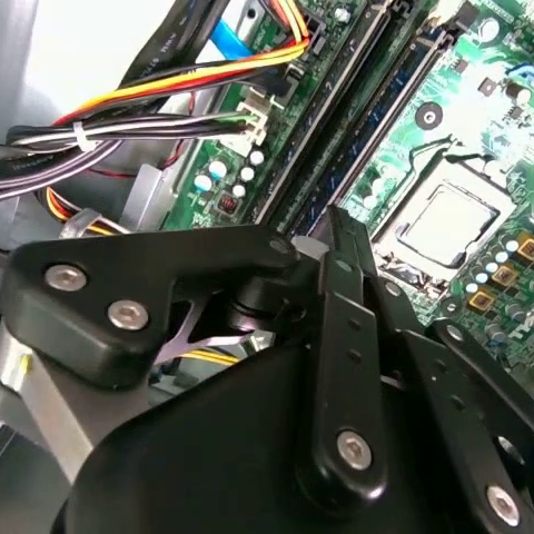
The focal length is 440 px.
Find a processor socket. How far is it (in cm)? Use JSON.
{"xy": [453, 208], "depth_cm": 20.7}
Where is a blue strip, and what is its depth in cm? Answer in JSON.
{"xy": [225, 38], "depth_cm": 14.1}
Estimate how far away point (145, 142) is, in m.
0.211
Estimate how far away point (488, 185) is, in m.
0.202
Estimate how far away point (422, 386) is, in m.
0.088
